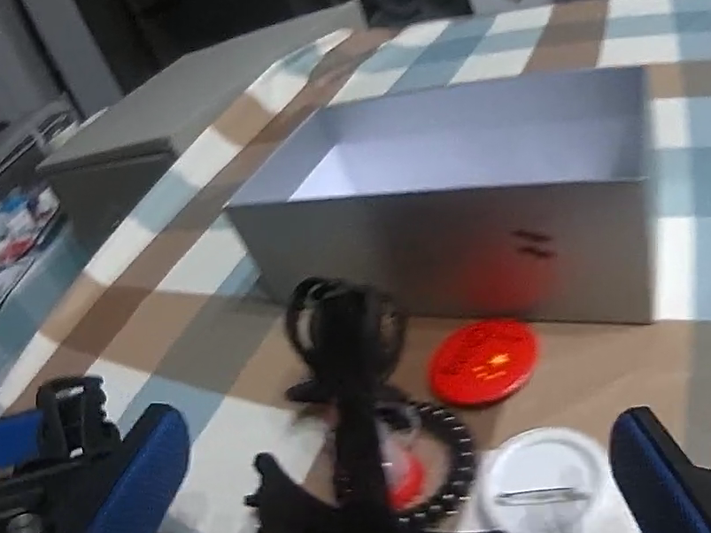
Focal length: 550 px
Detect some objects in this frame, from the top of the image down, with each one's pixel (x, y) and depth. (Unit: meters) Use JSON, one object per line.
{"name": "gray open box", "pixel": [529, 196], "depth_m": 0.171}
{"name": "red round badge", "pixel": [483, 363], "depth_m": 0.195}
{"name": "black spiral hair tie", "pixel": [439, 423], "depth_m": 0.182}

